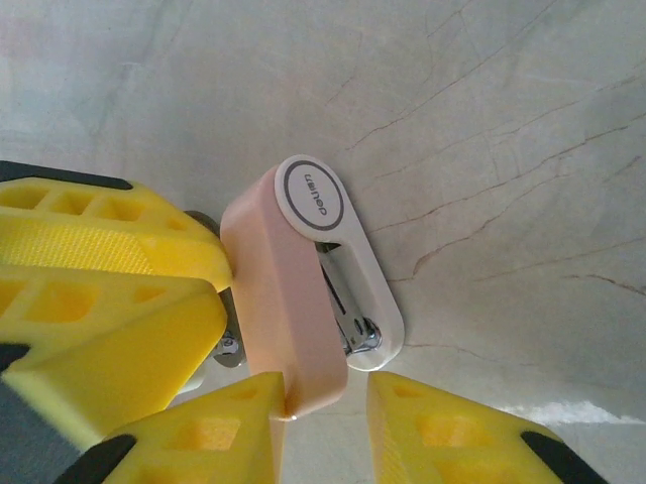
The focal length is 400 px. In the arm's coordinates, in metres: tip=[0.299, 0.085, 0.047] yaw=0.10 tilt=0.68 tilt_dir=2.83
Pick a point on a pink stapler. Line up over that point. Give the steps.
Pink stapler: at (310, 286)
Going straight down, the gripper lands at: (324, 392)
Error right in the picture ≈ -0.009 m
Error up in the picture ≈ 0.023 m
Picture right, in the arm's axes = (cos(yaw), sin(yaw)) = (cos(0.10), sin(0.10)) = (0.995, 0.100)
Picture up, in the arm's axes = (-sin(yaw), cos(yaw)) = (-0.100, 0.995)
Move = error right × picture right + error up × picture up = -0.009 × (0.995, 0.100) + 0.023 × (-0.100, 0.995) = (-0.011, 0.022) m
New position = tip + move = (0.299, 0.085) + (-0.011, 0.022) = (0.288, 0.107) m
Distance to move = √((-0.011)² + 0.022²) = 0.025 m
Lined up to begin with (within 0.02 m)? 0.025 ≥ 0.02, so no
